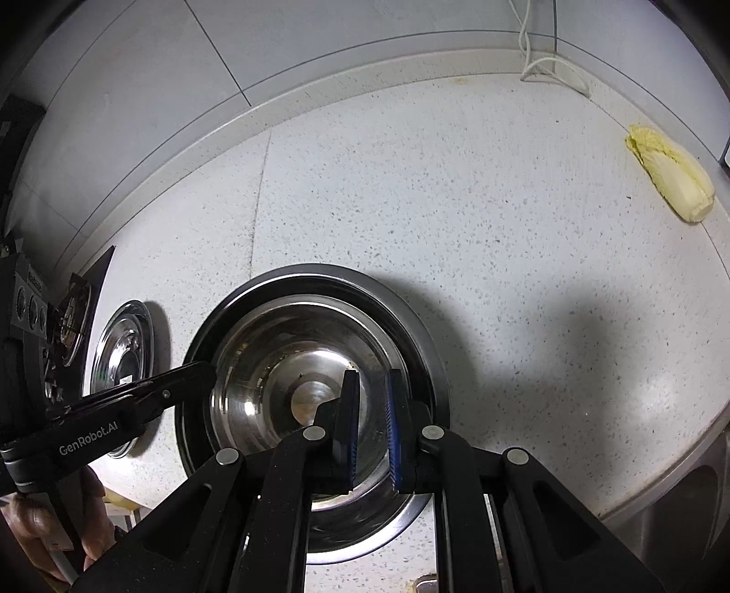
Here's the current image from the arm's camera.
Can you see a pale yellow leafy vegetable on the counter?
Yes, a pale yellow leafy vegetable is lying near the wall at the upper right.
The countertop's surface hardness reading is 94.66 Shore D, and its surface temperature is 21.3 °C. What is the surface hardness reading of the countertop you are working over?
94.66 Shore D
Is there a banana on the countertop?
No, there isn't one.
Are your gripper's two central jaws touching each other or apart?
They are slightly apart, with a narrow gap between them.
I need to know: is the spot at [560, 165] nearer the camera than the spot at pixel [424, 347] is? Answer in JSON.
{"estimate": false}
Work out which of the spot at [458, 417] and the spot at [438, 257] is closer to the camera. Answer in JSON.
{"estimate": "spot at [458, 417]"}
Estimate depth: the spot at [192, 481]. I need it in centimeters. Answer in JSON.
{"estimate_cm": 5.0}
Compute the norm of the vector from the spot at pixel [424, 347] to the spot at [192, 481]. I need it in centimeters. Answer in JSON.
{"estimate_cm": 10.4}
